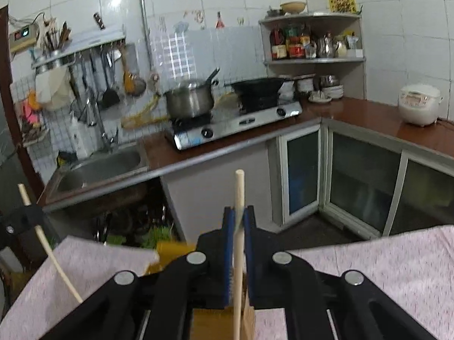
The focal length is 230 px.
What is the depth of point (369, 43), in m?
1.330
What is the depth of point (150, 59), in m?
1.262
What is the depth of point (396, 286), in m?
0.300
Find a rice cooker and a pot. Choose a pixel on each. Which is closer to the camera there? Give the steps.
Rice cooker: at (418, 100), depth: about 87.6 cm
Pot: at (191, 100), depth: about 108.0 cm
Comparison: 87.6 < 108.0
Answer: rice cooker
